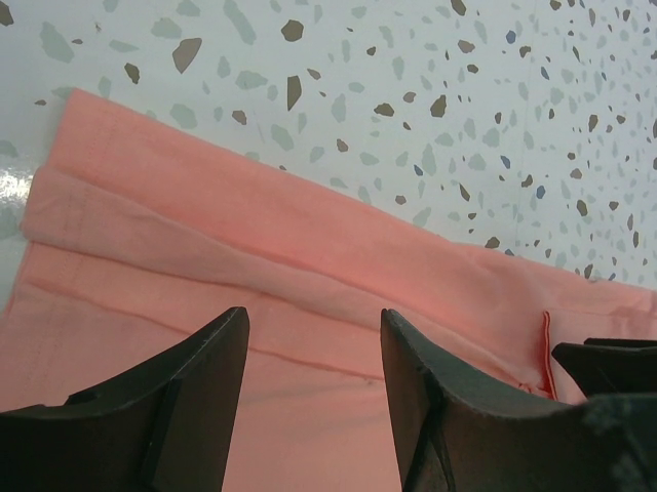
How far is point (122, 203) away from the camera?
0.230m

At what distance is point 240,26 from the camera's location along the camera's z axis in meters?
0.271

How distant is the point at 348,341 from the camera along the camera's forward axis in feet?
0.974

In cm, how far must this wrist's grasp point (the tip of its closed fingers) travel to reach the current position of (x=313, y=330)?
14.0

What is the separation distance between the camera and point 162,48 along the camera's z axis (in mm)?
248

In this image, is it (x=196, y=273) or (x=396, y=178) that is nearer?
(x=196, y=273)

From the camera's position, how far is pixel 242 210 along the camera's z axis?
26.3 centimetres

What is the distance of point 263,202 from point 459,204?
181 millimetres

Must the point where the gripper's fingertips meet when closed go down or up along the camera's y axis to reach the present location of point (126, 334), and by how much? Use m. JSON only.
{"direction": "down", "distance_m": 0.026}

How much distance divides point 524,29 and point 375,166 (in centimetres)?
24.1

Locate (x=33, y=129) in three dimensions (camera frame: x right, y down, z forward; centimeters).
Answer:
(-16.5, -6.6, 21.7)

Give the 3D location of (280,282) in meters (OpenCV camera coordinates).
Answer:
(-0.037, 0.022, 0.271)

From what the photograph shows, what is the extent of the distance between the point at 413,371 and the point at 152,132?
8.60 inches

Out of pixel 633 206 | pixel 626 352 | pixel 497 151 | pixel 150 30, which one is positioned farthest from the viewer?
pixel 633 206

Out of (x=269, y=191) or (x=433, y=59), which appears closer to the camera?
(x=269, y=191)

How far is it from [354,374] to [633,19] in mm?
561

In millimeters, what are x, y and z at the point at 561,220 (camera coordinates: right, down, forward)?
(239, -30, 421)

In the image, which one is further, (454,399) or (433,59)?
(433,59)

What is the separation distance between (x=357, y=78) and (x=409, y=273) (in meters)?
0.159

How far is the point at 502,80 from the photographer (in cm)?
38.6

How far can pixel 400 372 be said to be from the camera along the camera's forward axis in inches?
4.07

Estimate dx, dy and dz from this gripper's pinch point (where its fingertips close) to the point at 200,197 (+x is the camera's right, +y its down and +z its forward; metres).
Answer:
(-0.076, -0.057, 0.102)

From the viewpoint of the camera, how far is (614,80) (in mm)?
474

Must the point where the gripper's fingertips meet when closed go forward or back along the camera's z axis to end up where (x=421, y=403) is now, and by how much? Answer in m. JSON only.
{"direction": "back", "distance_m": 0.067}

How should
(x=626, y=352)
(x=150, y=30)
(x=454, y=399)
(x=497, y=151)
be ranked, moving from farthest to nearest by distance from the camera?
(x=497, y=151)
(x=626, y=352)
(x=150, y=30)
(x=454, y=399)

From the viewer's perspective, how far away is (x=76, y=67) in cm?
22.6

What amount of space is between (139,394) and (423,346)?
66 mm
